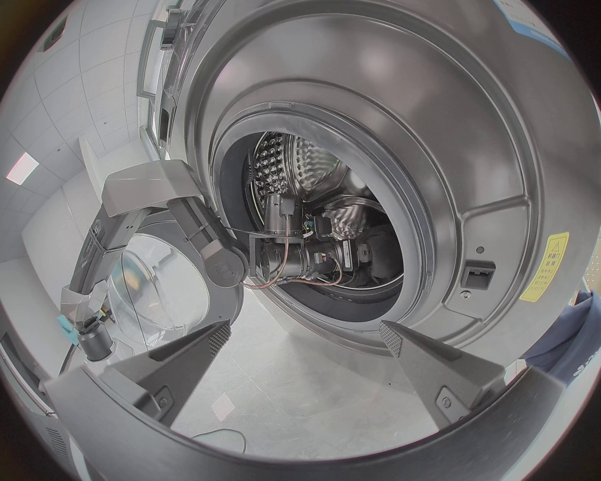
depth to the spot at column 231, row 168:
0.208 metres
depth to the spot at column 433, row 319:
0.116 metres
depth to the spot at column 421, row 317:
0.123 metres
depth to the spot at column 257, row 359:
0.545 metres
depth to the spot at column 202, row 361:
0.063 metres
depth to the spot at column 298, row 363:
0.487 metres
